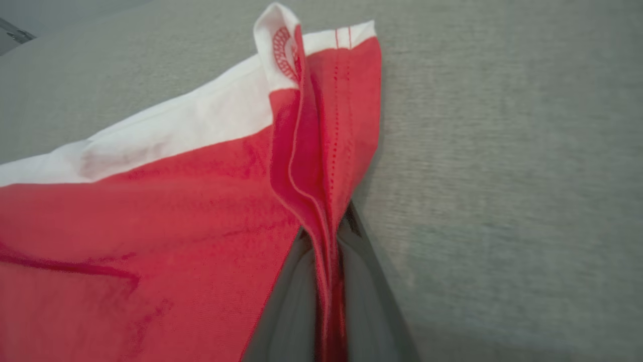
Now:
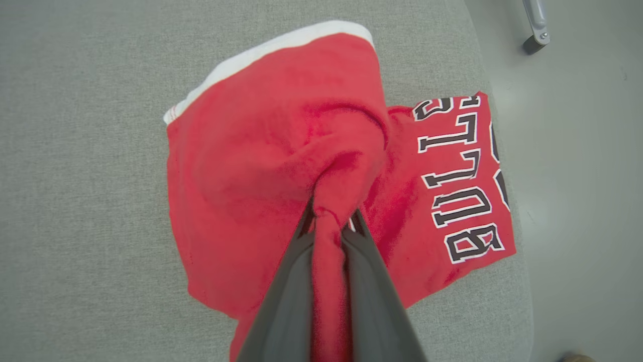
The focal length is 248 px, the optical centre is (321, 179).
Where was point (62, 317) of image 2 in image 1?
out of view
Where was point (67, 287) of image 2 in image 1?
out of view
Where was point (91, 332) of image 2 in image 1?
out of view
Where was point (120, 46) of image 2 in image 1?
[467, 61]
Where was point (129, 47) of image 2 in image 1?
[492, 64]
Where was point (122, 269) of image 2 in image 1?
out of view
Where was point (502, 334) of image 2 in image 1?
out of view
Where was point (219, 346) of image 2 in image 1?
out of view
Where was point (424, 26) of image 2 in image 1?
out of view
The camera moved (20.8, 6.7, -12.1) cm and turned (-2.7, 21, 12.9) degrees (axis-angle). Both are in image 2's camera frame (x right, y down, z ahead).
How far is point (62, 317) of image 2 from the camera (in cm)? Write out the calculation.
Match in image 1: out of view, so can't triangulate
Depth by eye ≈ 19.1 cm
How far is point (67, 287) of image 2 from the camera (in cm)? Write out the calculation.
Match in image 1: out of view, so can't triangulate
Depth by eye ≈ 19.4 cm
